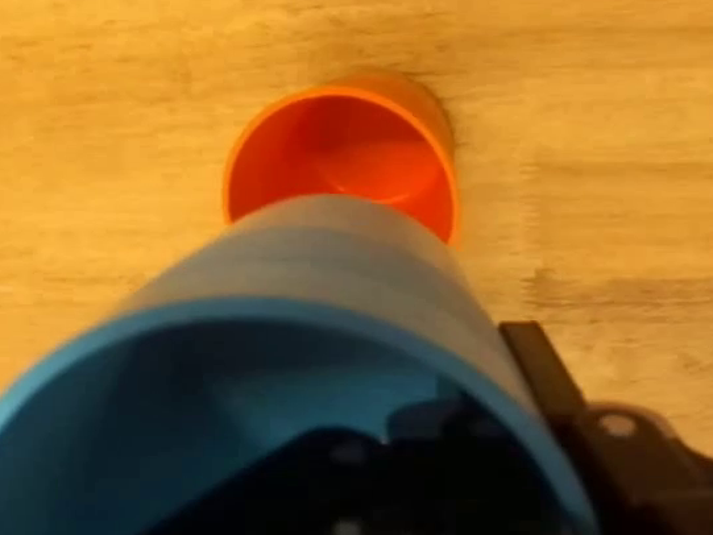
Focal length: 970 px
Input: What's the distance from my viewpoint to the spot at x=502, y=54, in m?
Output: I'd estimate 0.363 m.
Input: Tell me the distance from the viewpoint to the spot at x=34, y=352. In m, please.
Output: The spot at x=34, y=352 sits about 0.456 m away.
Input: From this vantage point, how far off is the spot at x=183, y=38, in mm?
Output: Looks like 384 mm.
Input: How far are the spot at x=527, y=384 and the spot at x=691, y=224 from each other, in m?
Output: About 0.251 m apart.
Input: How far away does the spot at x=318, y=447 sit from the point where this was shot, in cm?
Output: 12.0 cm from the camera.
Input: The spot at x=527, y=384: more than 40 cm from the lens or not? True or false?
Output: false
